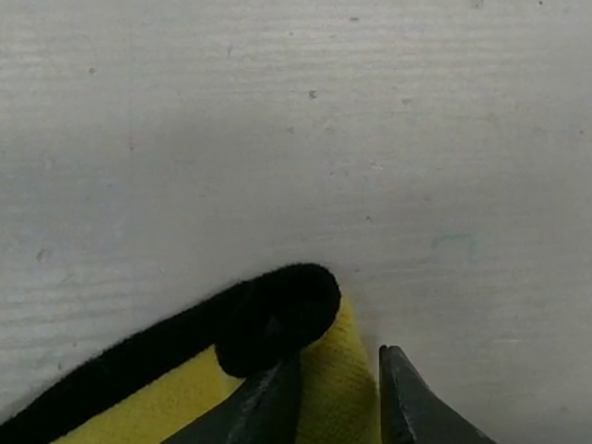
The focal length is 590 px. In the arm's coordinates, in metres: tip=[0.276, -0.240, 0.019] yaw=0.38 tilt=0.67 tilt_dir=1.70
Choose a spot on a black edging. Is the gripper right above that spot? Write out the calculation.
Black edging: at (263, 317)
Going straight down, the gripper lands at: (337, 351)
Error right in the image ≈ -0.019 m
Error up in the image ≈ 0.010 m
Image right, in the arm's axes = (cos(yaw), sin(yaw)) = (cos(0.38), sin(0.38)) = (0.929, 0.371)
Image up, in the arm's axes = (-sin(yaw), cos(yaw)) = (-0.371, 0.929)
Move = error right × image right + error up × image up = -0.019 × (0.929, 0.371) + 0.010 × (-0.371, 0.929) = (-0.021, 0.002) m
New position = tip + move = (0.276, -0.240) + (-0.021, 0.002) = (0.255, -0.238) m
Length of the move = √((-0.021)² + 0.002²) = 0.021 m
Lined up (within 0.02 m)? 0.021 ≥ 0.02, so no
